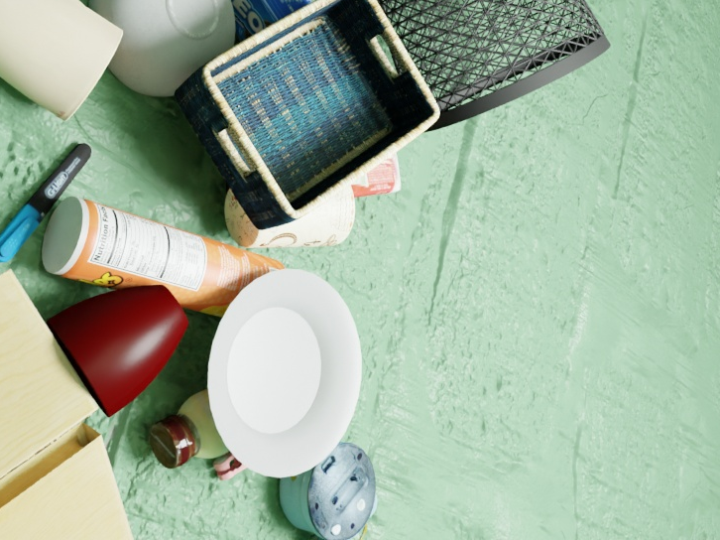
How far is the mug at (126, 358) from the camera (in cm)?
70.9
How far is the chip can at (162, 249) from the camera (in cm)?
76.1
